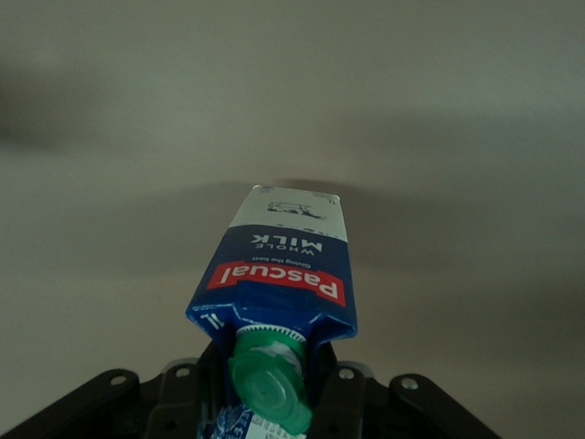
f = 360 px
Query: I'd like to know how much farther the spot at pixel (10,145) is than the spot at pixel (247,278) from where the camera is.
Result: 0.216 m
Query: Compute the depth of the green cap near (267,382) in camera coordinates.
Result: 0.121 m
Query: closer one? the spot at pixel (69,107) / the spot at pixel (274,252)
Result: the spot at pixel (274,252)
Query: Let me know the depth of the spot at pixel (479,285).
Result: 0.394 m
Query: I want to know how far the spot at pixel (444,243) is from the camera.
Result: 0.381 m
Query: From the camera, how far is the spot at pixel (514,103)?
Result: 0.339 m
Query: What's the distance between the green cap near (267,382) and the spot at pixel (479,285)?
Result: 0.348 m
